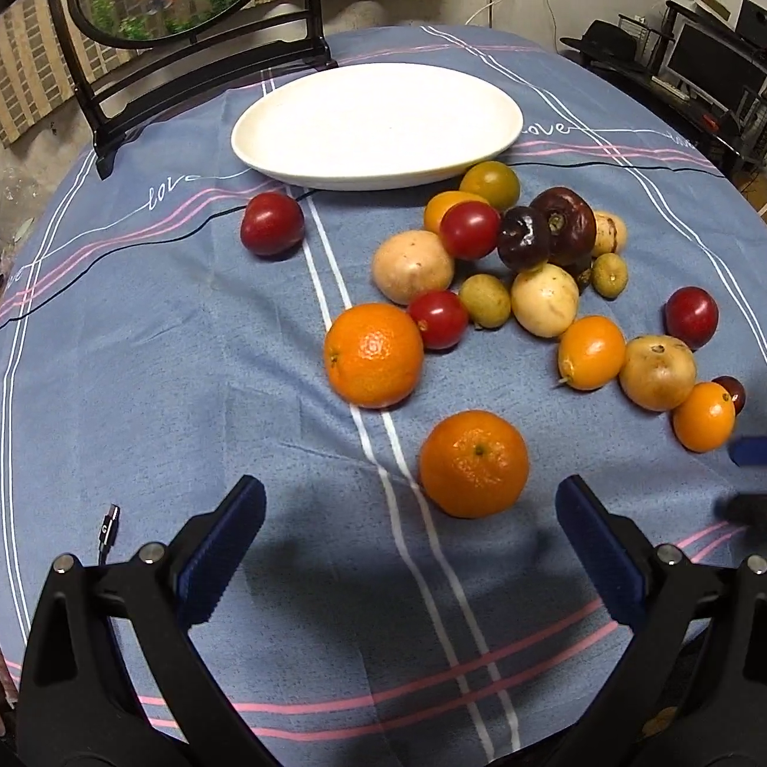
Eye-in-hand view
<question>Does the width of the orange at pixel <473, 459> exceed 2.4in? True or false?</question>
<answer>false</answer>
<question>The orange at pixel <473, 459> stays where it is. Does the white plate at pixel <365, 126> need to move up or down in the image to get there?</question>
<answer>down</answer>
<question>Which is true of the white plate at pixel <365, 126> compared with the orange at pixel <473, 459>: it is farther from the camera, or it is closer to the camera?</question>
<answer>farther</answer>
